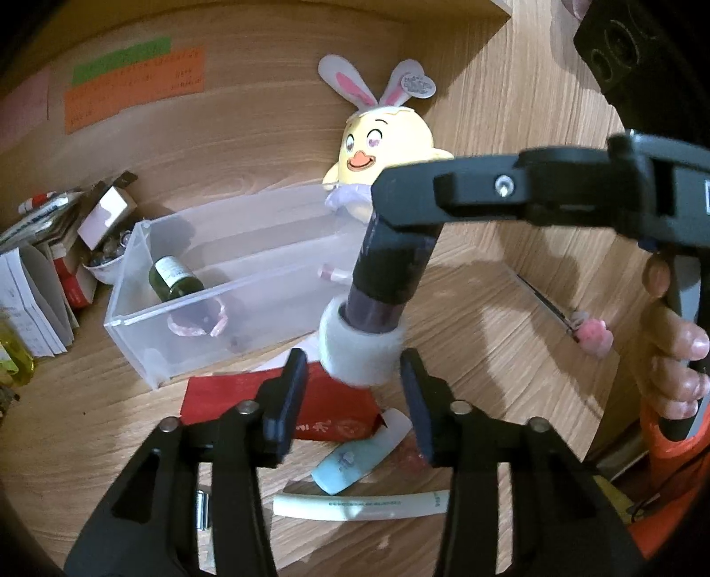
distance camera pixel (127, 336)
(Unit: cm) roughly 13.1 cm
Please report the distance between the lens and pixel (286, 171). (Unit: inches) roughly 15.4 in
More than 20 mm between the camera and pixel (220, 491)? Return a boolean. true
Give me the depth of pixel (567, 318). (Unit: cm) roughly 25.9 cm
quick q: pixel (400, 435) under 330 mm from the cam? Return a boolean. true
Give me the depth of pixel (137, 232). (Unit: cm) roughly 20.9 cm
